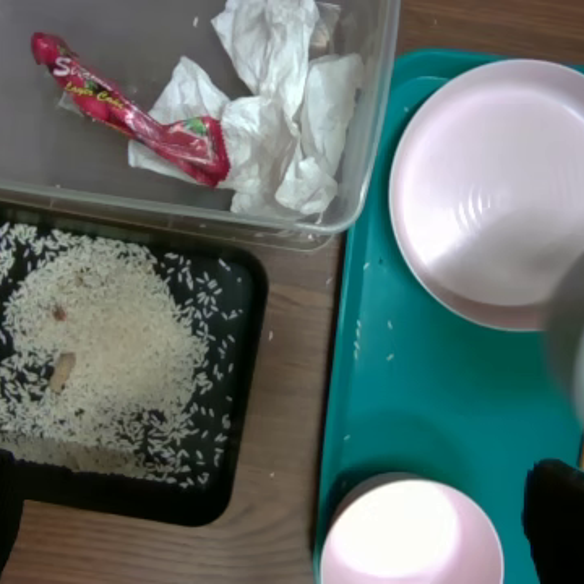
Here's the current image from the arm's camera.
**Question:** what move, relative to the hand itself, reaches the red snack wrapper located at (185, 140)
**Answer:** 0.058 m left / 0.011 m up / 0.281 m forward

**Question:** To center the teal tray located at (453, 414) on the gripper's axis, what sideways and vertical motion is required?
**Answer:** 0.130 m right / 0.176 m down

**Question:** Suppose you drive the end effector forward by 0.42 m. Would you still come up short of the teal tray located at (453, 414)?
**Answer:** No

